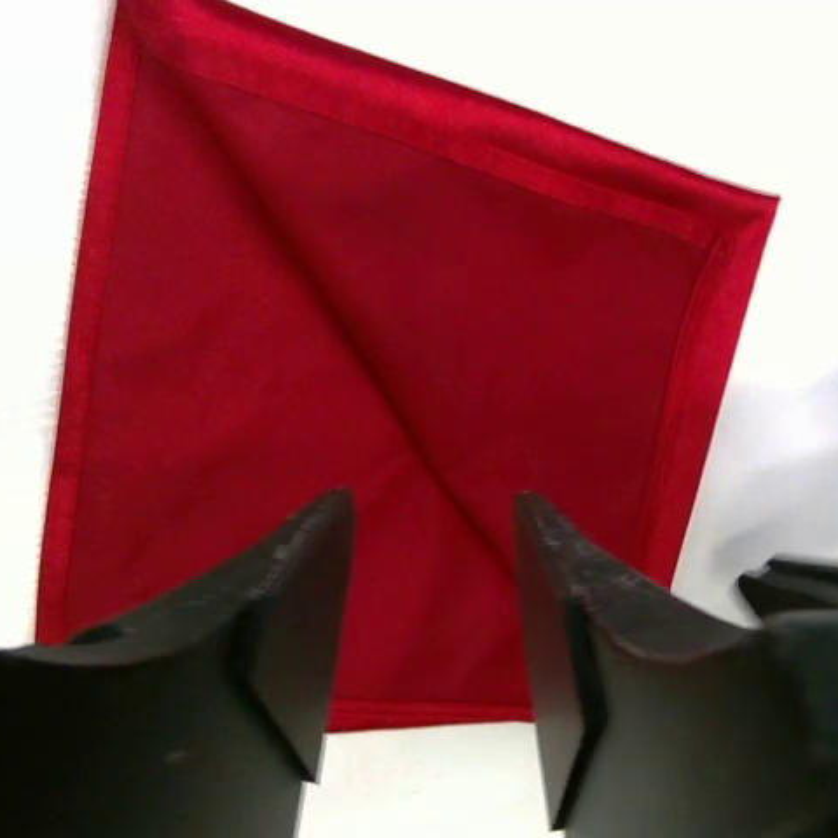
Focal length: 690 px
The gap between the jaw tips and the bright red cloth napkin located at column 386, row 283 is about 10.7 centimeters.
